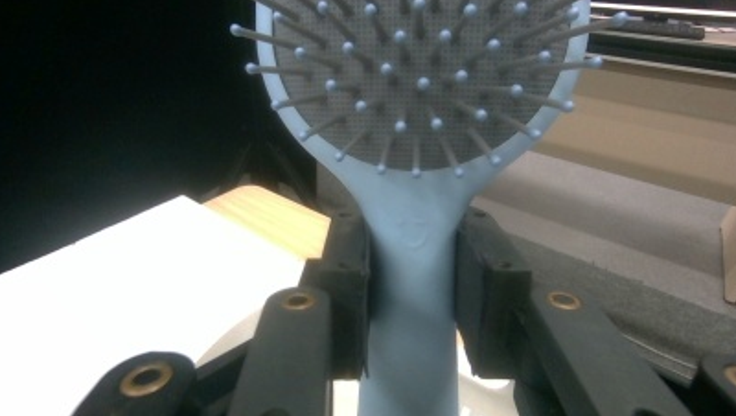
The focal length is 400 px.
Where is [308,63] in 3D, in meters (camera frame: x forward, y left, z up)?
(0.082, 0.012, 0.030)

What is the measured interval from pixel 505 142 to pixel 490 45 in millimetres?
19

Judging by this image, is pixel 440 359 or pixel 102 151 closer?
pixel 440 359

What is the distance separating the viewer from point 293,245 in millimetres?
438

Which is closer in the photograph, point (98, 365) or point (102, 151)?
point (98, 365)

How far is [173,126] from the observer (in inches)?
46.96

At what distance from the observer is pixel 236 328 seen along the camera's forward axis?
0.618ft

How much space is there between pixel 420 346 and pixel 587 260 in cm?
169.5

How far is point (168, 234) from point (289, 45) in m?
0.402

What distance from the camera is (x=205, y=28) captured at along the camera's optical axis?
116.6 centimetres

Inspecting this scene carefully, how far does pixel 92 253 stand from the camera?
1.298 ft

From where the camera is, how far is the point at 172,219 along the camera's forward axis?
448 mm

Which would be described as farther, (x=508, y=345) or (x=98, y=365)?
(x=98, y=365)

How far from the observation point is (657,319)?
130.0 centimetres

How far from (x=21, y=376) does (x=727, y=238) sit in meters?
2.148

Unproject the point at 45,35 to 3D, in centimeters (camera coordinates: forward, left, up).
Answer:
(85.7, 68.8, 36.7)

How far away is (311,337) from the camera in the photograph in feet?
0.202
